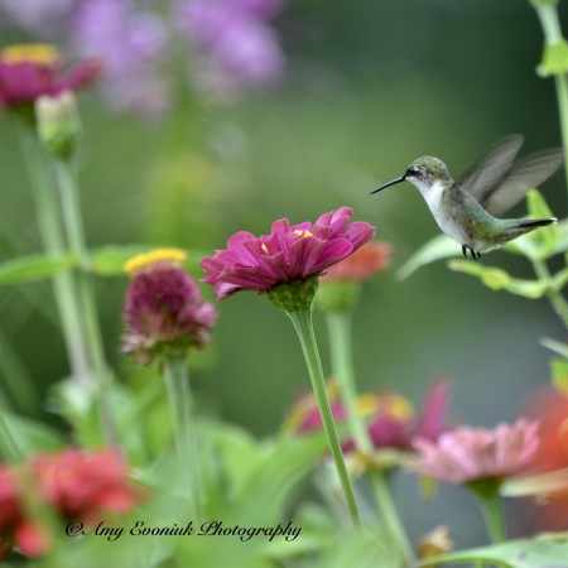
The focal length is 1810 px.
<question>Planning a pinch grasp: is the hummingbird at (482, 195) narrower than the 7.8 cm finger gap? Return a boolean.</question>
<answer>True</answer>
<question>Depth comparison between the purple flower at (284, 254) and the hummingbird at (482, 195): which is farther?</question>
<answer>hummingbird</answer>
